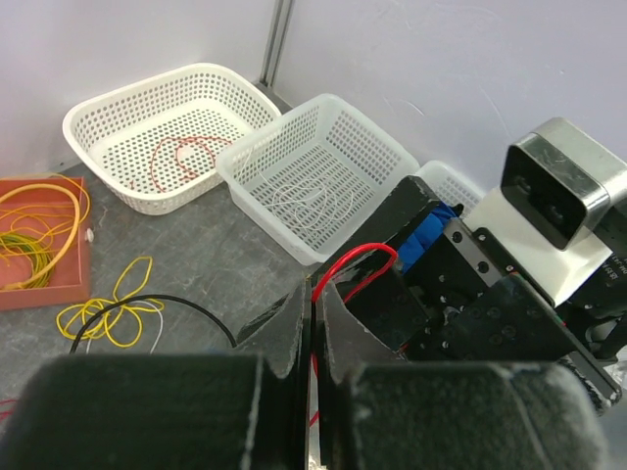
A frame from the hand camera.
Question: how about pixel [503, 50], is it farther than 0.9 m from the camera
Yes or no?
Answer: No.

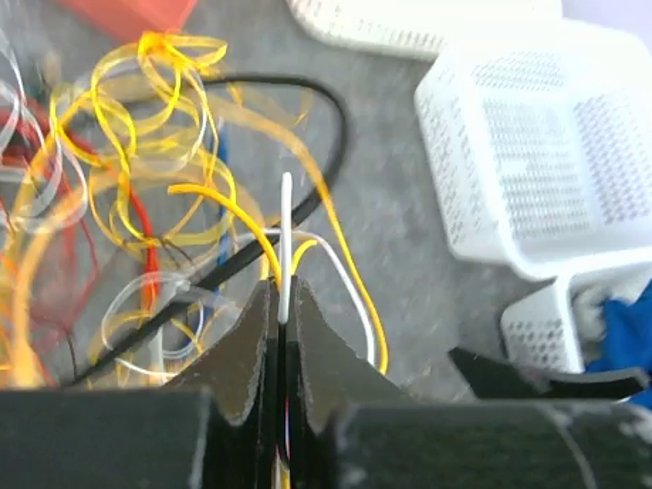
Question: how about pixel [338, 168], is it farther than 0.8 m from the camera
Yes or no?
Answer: No.

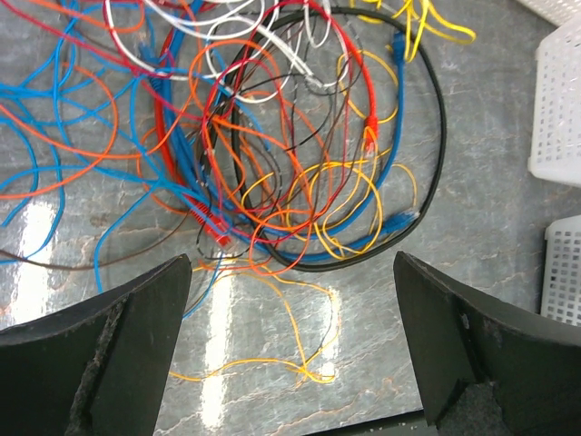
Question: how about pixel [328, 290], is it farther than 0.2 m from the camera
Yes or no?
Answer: Yes.

